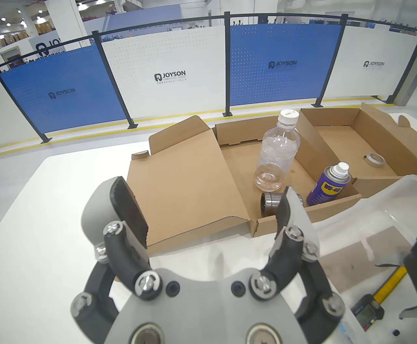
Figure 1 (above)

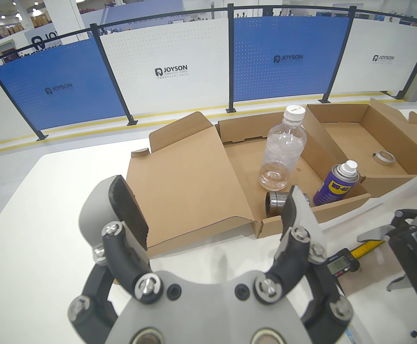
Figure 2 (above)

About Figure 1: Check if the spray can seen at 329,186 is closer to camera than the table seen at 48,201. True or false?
True.
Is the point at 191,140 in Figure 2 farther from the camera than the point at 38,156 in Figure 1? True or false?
False.
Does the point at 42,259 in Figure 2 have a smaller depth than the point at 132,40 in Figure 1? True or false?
True.
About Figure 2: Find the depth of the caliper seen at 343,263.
244 mm.
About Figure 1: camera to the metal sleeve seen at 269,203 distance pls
295 mm.
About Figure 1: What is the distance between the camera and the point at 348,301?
216 mm.
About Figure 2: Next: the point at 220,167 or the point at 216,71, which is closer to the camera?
The point at 220,167.
